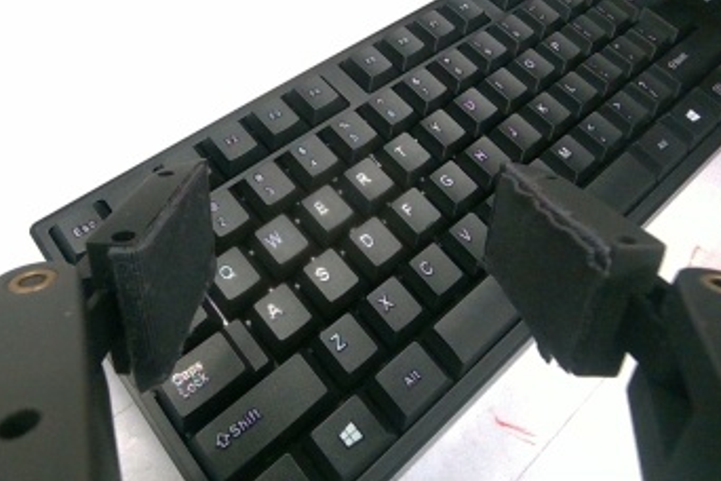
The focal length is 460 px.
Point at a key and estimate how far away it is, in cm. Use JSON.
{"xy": [266, 416], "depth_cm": 12.4}
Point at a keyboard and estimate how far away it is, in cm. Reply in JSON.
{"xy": [568, 77], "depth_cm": 18.8}
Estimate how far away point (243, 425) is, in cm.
12.3
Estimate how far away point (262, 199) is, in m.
0.15
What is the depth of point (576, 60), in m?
0.20
